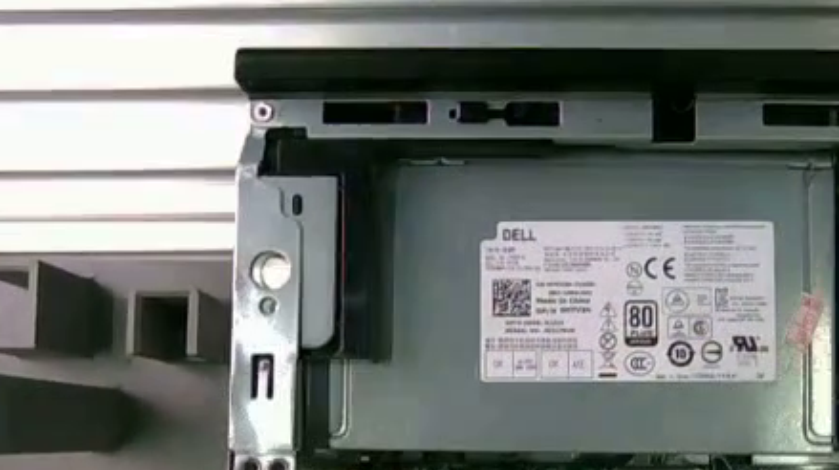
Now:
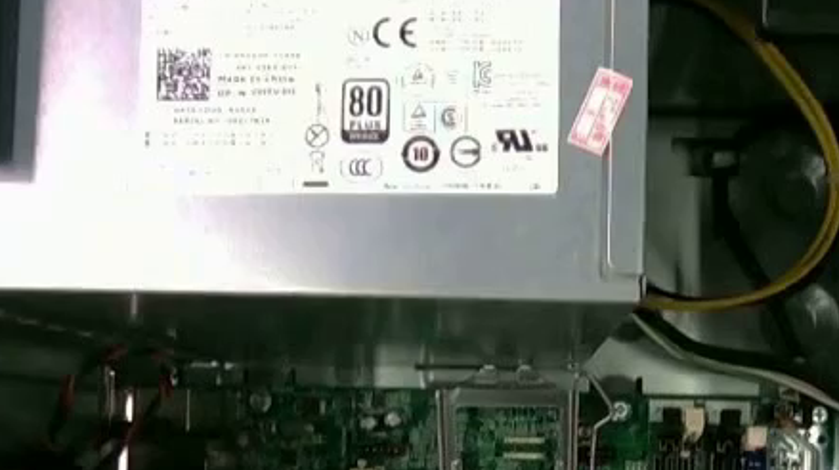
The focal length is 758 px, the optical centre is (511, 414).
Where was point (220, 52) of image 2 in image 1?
[537, 282]
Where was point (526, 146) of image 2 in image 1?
[753, 347]
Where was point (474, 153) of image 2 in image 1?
[718, 353]
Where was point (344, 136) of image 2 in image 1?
[627, 341]
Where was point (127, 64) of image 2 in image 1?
[471, 290]
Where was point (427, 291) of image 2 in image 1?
[686, 449]
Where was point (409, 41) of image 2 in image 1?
[670, 274]
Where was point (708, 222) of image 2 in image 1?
hidden
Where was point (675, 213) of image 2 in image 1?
hidden
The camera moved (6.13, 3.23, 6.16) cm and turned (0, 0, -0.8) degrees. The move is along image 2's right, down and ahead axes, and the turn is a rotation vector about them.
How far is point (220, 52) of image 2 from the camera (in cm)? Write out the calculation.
Same point in image 1: (537, 282)
Lens distortion: small
With the camera's turn undone = (537, 282) rotated by (0, 0, 0.8) degrees = (539, 282)
Parallax in x = 539 - 220 = 319 px
Pixels from centre = 539 - 511 = 28 px
Depth = (focal length × move right - pixels from centre × move ahead) / parallax = (758 × 6.13 - 28 × 6.16) / 319 = (4646.54 - 172.48) / 319 = 4474.06 / 319 = 14.0 cm
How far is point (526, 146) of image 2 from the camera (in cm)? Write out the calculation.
Same point in image 1: (753, 347)
Lens distortion: small
With the camera's turn undone = (753, 347) rotated by (0, 0, 0.8) degrees = (754, 350)
Parallax in x = 754 - 526 = 228 px
Pixels from centre = 754 - 511 = 243 px
Depth = (focal length × move right - pixels from centre × move ahead) / parallax = (758 × 6.13 - 243 × 6.16) / 228 = (4646.54 - 1496.88) / 228 = 3149.66 / 228 = 13.8 cm
